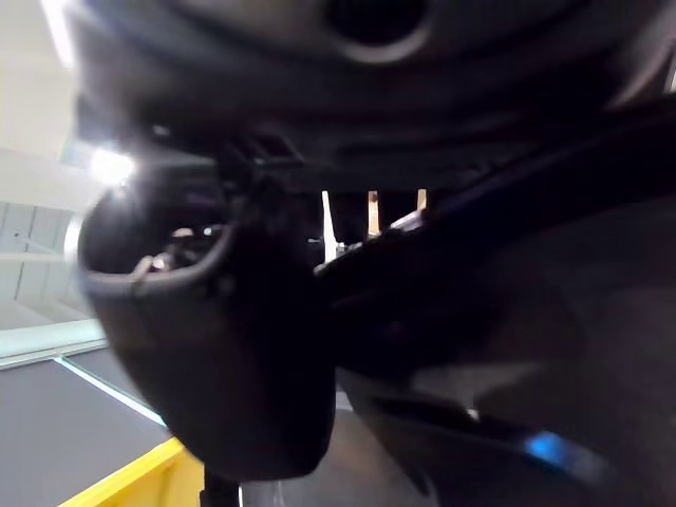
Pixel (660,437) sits 6 centimeters from the camera.
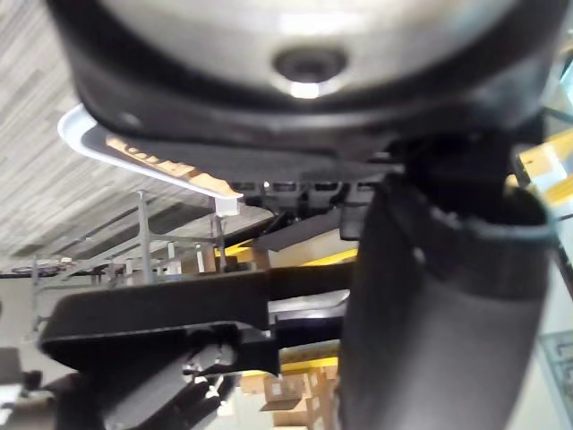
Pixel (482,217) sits 4 centimeters from the camera.
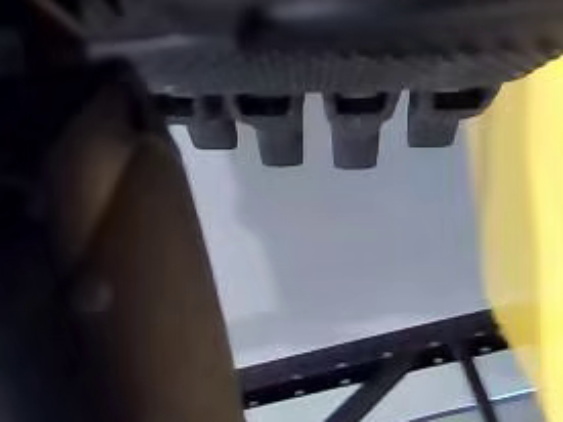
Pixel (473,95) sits 12 centimeters from the camera.
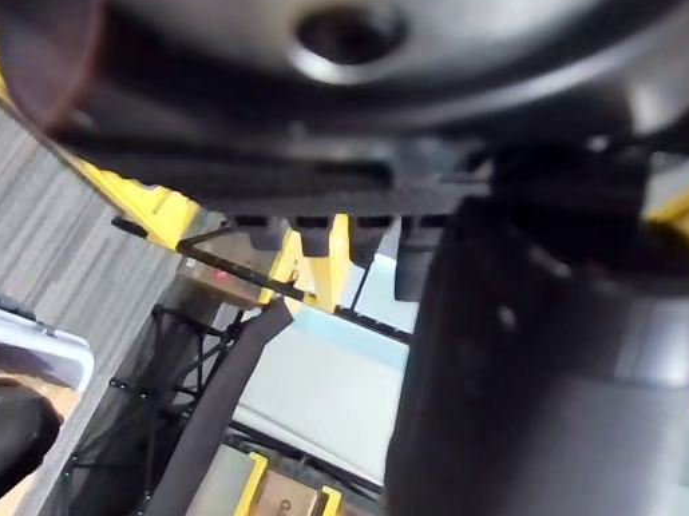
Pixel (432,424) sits 5 centimeters from the camera.
